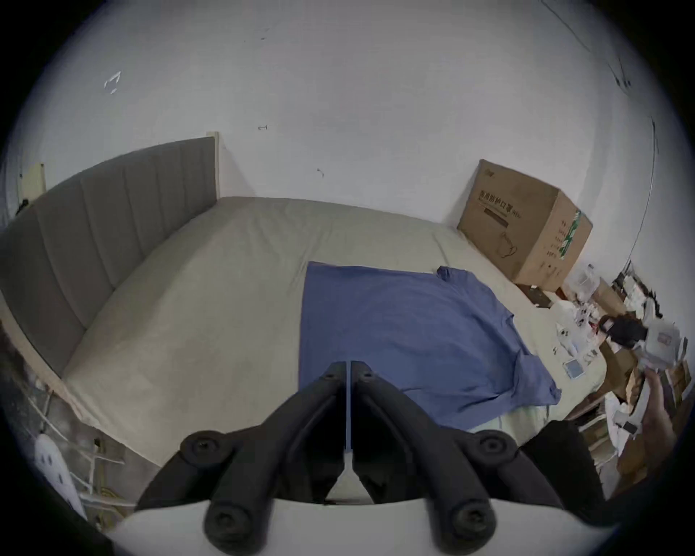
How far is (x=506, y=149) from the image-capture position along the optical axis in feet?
2.900

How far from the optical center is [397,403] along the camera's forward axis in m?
0.065

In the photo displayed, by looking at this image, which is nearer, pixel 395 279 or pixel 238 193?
pixel 395 279

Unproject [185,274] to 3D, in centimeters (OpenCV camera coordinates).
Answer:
(-44.6, -1.1, 45.1)

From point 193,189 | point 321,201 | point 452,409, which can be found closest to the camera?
point 452,409

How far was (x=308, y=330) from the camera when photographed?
0.401 meters

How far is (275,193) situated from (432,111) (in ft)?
3.229

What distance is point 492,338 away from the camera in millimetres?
452

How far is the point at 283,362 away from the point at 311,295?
184mm

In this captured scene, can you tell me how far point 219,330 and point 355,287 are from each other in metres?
0.340

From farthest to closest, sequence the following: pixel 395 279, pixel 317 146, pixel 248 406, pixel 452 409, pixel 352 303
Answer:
1. pixel 317 146
2. pixel 395 279
3. pixel 352 303
4. pixel 452 409
5. pixel 248 406

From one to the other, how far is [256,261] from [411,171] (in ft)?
3.115

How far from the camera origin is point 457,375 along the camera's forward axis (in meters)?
0.358

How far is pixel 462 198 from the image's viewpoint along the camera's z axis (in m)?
1.122

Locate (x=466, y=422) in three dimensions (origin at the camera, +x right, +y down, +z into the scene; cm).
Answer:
(21.6, 26.2, 27.3)

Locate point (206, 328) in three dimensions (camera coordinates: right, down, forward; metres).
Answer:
(-0.289, 0.100, 0.349)

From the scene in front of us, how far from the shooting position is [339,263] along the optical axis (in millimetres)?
615

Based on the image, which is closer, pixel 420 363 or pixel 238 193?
pixel 420 363

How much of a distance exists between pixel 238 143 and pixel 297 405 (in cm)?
123.2

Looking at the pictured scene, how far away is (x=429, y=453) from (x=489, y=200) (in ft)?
4.197

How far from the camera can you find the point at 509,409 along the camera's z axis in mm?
289

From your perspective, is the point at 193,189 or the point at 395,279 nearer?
the point at 395,279

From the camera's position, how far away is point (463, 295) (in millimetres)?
594
